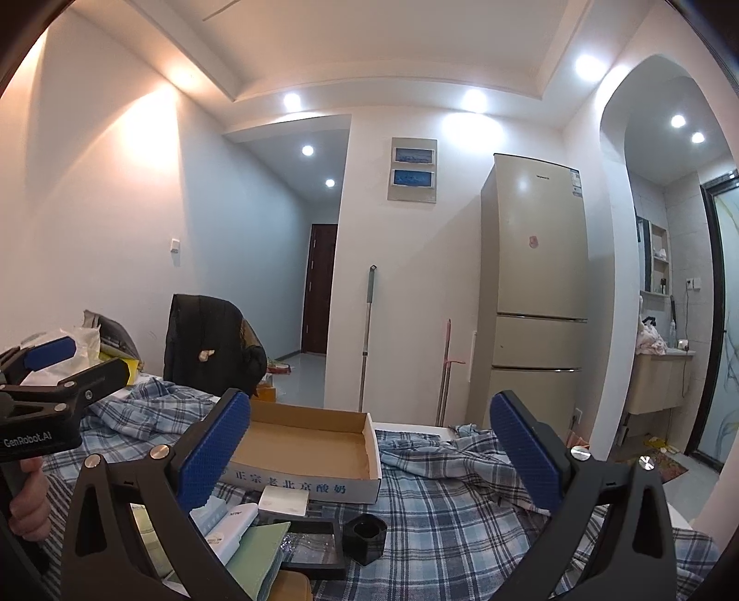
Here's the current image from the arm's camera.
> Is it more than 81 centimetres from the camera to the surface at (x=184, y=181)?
Yes.
